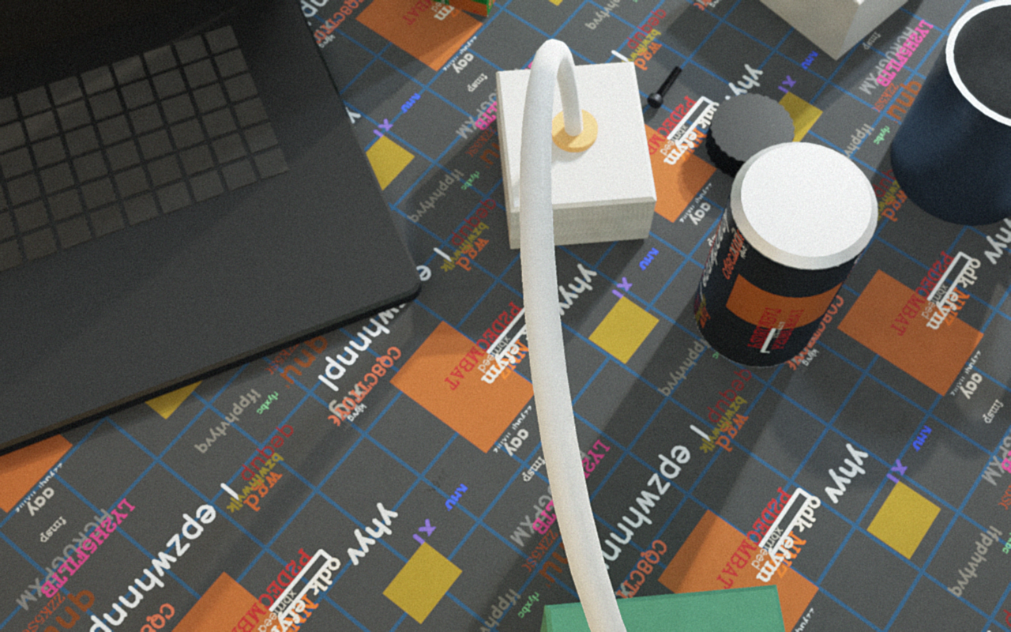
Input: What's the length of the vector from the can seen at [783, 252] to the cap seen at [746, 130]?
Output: 169 mm
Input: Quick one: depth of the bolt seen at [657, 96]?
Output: 678 mm
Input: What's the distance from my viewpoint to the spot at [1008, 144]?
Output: 580 mm
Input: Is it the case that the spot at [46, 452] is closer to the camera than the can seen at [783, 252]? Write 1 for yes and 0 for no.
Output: 0
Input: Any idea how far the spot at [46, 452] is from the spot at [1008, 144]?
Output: 514 mm
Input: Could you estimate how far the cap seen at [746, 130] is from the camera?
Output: 657 mm
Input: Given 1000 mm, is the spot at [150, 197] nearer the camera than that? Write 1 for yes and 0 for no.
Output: 1
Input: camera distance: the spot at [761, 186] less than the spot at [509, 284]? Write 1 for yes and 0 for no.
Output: 1
